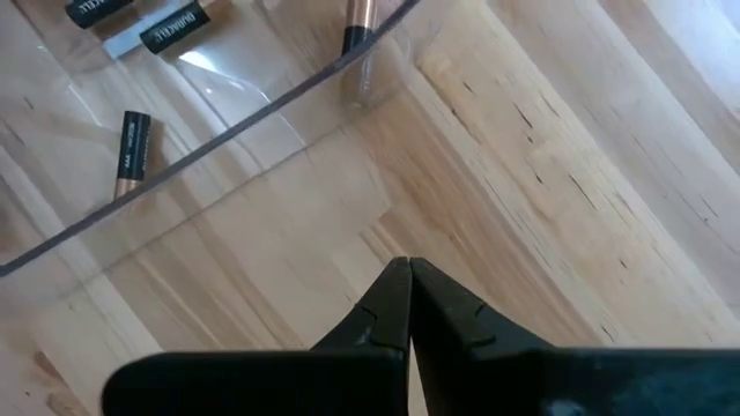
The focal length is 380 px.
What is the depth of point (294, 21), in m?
0.181
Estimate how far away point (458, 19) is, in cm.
18.3
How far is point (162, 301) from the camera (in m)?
0.176
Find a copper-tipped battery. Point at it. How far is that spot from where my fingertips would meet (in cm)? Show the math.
Where the fingertips would meet: pixel (414, 273), depth: about 10.9 cm
Copper-tipped battery: pixel (137, 121), depth: about 17.1 cm
Ahead = object depth - fingertip depth = 17.1 - 10.9 = 6.2 cm
Right of the fingertips: about -12.1 cm
Down from the fingertips: about -5.9 cm
Distance = sqrt(ahead^2 + right^2 + down^2) = sqrt(6.2^2 + (-12.1)^2 + (-5.9)^2) = 14.8 cm
